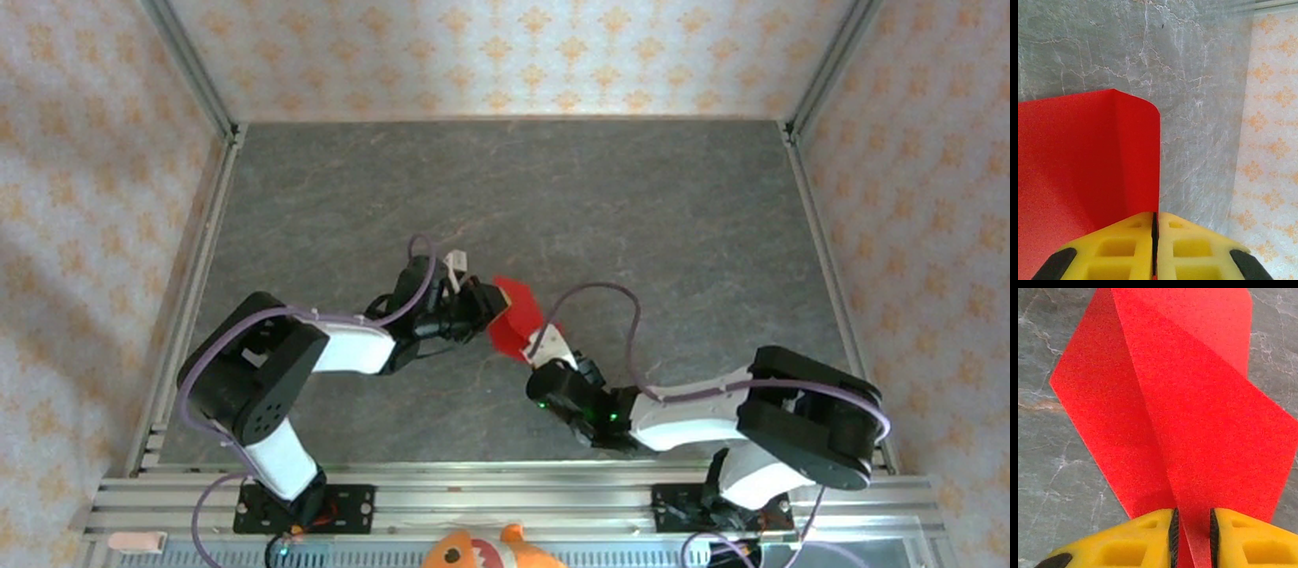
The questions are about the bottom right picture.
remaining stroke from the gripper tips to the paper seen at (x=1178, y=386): 2.7 cm.
